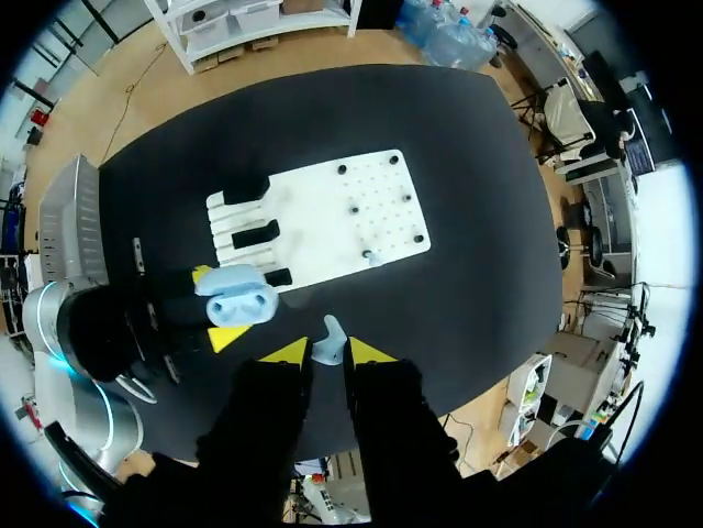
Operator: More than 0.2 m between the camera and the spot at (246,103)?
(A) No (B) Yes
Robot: B
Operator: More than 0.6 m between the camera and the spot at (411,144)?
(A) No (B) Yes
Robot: A
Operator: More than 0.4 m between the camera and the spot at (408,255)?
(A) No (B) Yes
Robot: A
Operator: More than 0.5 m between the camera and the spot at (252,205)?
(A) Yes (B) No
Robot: B
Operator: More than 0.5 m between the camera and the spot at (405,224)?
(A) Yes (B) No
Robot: B
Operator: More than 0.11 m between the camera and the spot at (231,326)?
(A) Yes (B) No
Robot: A
